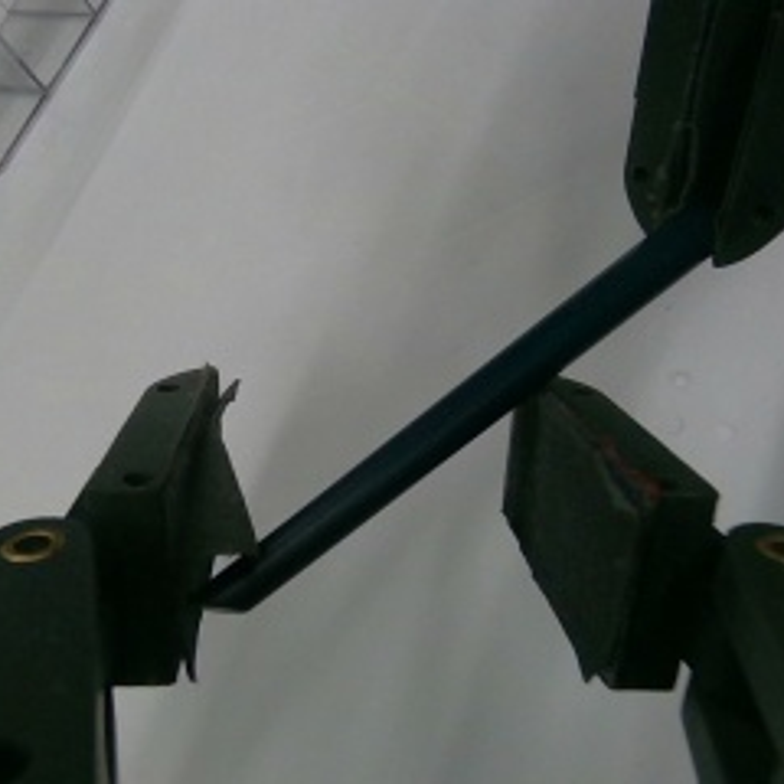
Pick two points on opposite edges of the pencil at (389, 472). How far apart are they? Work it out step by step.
True size ≈ 8.2 cm
Opposite edges: (215, 610), (708, 222)
Size in the image = √((708 - 215)² + (610 - 222)²) = 627 px
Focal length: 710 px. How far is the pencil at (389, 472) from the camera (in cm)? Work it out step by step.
Distance from the camera = focal length × true size / size in the image = 710 × 8.2 / 627 = 9.3 cm
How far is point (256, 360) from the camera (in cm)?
26.0
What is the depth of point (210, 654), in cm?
17.6
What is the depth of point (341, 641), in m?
0.180
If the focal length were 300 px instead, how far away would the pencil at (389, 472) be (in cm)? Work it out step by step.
Distance from the camera = focal length × true size / size in the image = 300 × 8.2 / 627 = 3.9 cm
